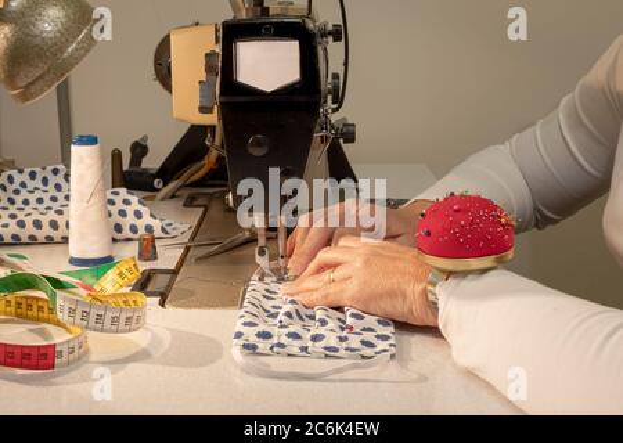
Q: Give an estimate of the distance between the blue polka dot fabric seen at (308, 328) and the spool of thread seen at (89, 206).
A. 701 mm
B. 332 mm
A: B.
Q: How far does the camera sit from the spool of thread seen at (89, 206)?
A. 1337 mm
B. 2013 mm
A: A.
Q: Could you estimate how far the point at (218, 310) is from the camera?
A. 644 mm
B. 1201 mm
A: B.
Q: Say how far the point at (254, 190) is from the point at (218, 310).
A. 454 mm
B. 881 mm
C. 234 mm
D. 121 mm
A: D.
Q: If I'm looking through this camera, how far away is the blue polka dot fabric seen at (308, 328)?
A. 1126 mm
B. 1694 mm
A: A.
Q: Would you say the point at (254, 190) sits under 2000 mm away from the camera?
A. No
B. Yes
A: B.
